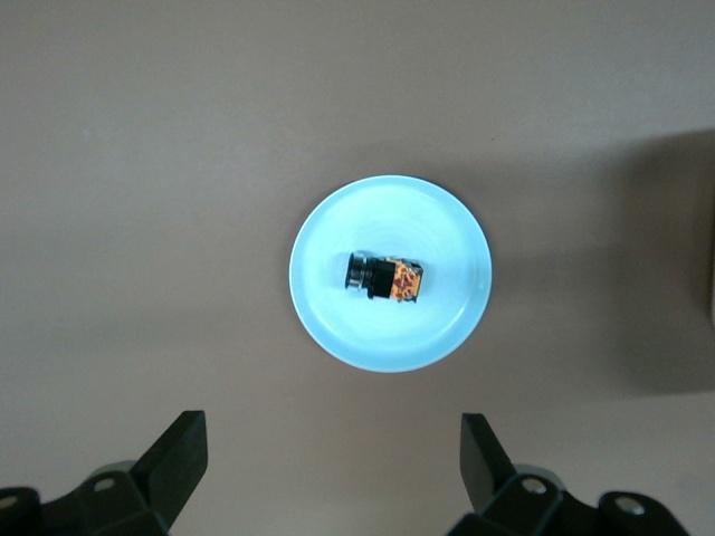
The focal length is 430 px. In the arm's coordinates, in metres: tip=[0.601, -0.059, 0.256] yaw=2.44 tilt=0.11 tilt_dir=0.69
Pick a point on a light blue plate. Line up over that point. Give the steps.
Light blue plate: at (398, 217)
Spot straight below the gripper: (354, 290)
Error right in the image ≈ 0.042 m
Error up in the image ≈ 0.065 m
Image right, in the arm's axes = (cos(yaw), sin(yaw)) = (cos(2.44), sin(2.44)) = (-0.764, 0.645)
Image up, in the arm's axes = (-sin(yaw), cos(yaw)) = (-0.645, -0.764)
Move = error right × image right + error up × image up = 0.042 × (-0.764, 0.645) + 0.065 × (-0.645, -0.764) = (-0.074, -0.023) m
New position = tip + move = (0.601, -0.059) + (-0.074, -0.023) = (0.527, -0.082) m
Length of the move = √((-0.074)² + (-0.023)²) = 0.077 m
Lined up to begin with (within 0.02 m)? 0.077 ≥ 0.02, so no
